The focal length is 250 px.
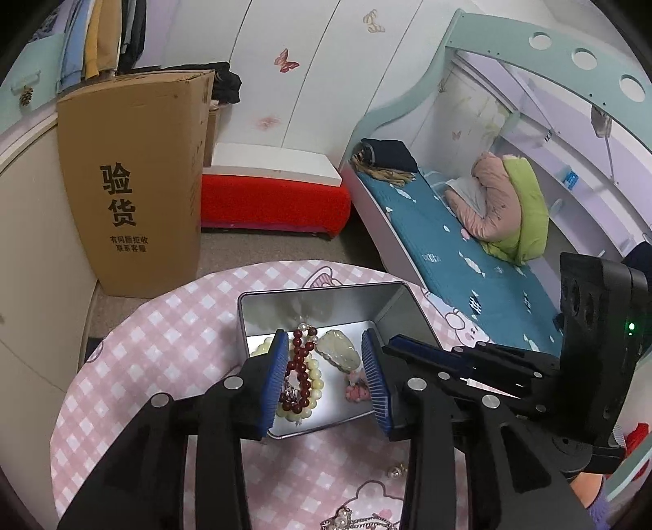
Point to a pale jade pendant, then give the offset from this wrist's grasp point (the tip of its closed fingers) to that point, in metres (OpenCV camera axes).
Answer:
(338,351), offset (0.010, 0.035, 0.090)

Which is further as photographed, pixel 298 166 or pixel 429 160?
pixel 429 160

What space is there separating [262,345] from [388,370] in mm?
138

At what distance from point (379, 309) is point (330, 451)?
0.143 m

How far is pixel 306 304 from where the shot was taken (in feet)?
0.630

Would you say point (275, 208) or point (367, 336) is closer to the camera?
point (367, 336)

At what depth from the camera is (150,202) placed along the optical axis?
591mm

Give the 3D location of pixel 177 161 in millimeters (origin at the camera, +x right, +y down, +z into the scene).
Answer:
(-399, -297, 536)

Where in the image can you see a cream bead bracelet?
(314, 372)

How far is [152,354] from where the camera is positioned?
0.166 m

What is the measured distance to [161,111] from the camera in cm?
40.8

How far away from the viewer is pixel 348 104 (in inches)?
46.44

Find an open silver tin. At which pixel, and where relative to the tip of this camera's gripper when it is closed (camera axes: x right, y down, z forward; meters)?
[326, 296], offset (0.000, -0.017, 0.063)

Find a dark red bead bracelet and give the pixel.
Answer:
[300, 358]

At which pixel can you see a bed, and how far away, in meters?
[468,252], 1.115 meters

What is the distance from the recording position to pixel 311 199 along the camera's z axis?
3.955ft

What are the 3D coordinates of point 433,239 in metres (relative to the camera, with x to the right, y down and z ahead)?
(0.478, -0.154, 1.060)

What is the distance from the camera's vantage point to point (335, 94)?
3.662ft

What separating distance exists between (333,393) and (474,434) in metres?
0.154

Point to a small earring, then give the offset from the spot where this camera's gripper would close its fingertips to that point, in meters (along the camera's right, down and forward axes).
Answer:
(397, 471), offset (0.061, 0.136, 0.032)

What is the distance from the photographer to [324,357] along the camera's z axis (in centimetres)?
21.7

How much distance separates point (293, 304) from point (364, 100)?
1425 millimetres

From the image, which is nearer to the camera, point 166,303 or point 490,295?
point 166,303
